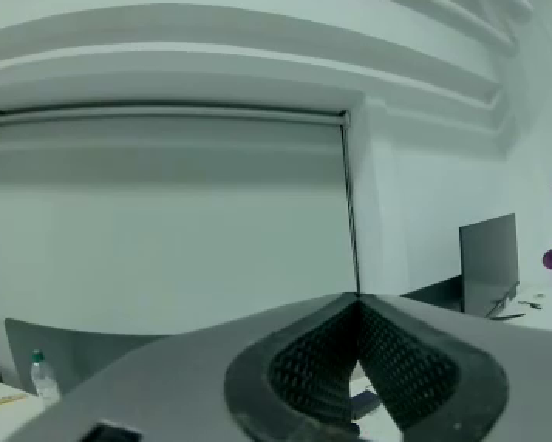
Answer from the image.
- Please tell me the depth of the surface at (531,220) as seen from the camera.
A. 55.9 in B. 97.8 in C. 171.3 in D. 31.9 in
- D
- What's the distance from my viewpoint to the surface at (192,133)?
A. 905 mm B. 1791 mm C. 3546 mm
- A
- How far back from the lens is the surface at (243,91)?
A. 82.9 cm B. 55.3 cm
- A
